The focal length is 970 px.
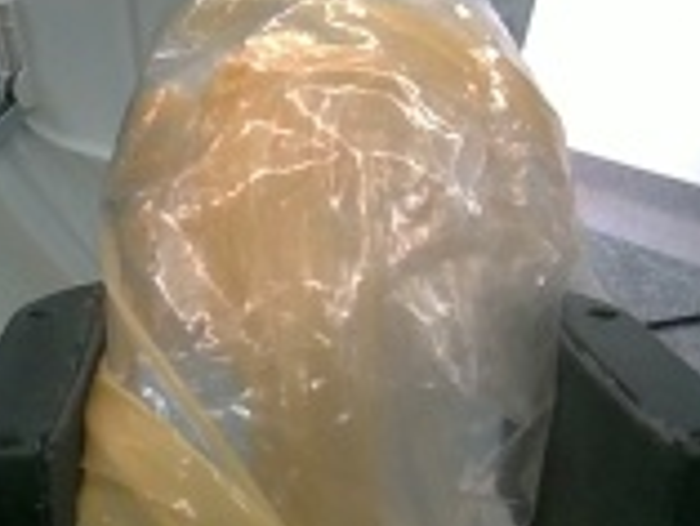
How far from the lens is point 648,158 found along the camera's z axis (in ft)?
6.20

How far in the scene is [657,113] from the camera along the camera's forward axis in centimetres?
184.1

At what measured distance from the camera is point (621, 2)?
1793 mm

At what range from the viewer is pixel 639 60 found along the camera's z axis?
5.964ft

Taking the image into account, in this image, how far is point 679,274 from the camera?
1.73 meters

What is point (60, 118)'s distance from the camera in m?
0.30
